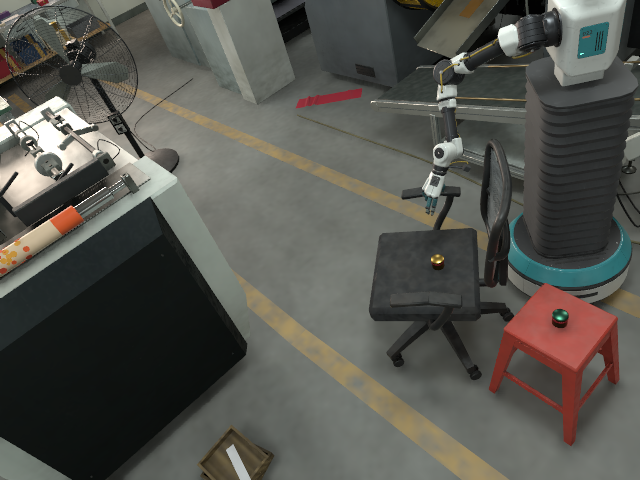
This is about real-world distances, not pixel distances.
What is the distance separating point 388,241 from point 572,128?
89.0cm

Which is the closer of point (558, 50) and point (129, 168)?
point (558, 50)

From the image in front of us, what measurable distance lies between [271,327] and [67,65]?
7.695 feet

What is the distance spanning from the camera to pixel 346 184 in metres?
3.44

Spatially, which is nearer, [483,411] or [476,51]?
[476,51]

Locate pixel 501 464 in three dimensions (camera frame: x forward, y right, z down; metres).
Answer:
(1.915, 0.715, 0.884)

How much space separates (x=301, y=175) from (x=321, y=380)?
5.699ft

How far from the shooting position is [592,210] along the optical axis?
2016 millimetres

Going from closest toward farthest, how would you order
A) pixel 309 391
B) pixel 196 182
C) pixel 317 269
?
1. pixel 309 391
2. pixel 317 269
3. pixel 196 182

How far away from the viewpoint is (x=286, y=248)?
3134 millimetres

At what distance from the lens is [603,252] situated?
217.8 cm

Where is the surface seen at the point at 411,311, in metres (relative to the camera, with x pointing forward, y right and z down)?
(1.985, 0.374, 0.292)

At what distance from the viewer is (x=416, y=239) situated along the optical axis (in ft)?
7.36

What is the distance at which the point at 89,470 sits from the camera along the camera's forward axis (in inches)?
83.08

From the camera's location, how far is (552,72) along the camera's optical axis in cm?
185.7

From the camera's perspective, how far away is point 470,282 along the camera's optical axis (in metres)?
1.99

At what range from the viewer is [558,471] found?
1.85 meters

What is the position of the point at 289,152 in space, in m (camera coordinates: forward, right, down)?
(3.930, -0.247, -0.707)

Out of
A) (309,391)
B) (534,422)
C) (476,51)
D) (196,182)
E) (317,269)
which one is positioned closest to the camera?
(476,51)

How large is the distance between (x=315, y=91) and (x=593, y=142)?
312.9cm

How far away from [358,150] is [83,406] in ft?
8.29

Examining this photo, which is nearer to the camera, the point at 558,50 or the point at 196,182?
the point at 558,50

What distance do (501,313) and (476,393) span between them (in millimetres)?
413
